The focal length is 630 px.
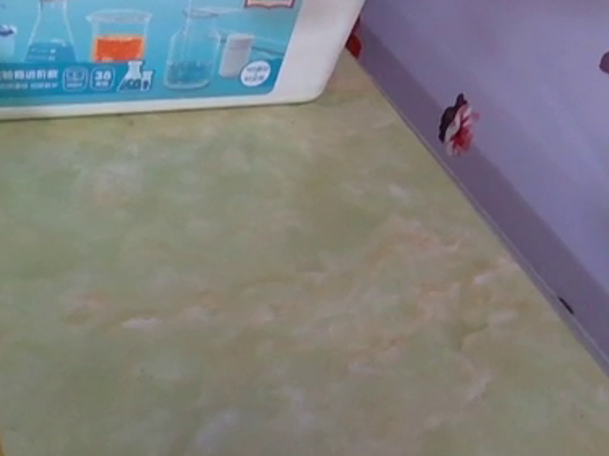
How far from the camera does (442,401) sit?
27.4 centimetres

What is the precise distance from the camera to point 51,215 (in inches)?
11.33

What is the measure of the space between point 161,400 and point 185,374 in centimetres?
1.5

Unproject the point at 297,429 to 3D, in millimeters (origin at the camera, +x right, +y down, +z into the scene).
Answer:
(-3, 78, 247)

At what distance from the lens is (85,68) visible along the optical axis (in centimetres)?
30.9

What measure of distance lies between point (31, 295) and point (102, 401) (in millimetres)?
57

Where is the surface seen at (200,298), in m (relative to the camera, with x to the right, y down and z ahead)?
(-0.046, 0.031, 0.279)

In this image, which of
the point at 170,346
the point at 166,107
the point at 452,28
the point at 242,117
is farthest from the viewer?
the point at 452,28

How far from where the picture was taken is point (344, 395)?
0.864 ft

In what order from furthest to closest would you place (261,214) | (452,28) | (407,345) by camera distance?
(452,28) > (261,214) > (407,345)

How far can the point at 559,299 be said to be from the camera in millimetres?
416

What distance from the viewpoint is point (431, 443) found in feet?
0.847

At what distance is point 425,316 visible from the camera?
307mm

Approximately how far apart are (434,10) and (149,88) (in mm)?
254

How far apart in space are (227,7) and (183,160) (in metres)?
0.084

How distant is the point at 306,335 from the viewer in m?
0.280

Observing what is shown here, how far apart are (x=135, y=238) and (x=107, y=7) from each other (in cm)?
10.9

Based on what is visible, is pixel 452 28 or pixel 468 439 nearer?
pixel 468 439

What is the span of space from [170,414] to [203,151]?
15.9 cm

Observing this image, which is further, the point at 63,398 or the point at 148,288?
the point at 148,288

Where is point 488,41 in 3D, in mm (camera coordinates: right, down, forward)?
(131, -133, 441)

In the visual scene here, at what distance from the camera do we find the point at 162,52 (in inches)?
12.64

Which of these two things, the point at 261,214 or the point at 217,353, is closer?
the point at 217,353
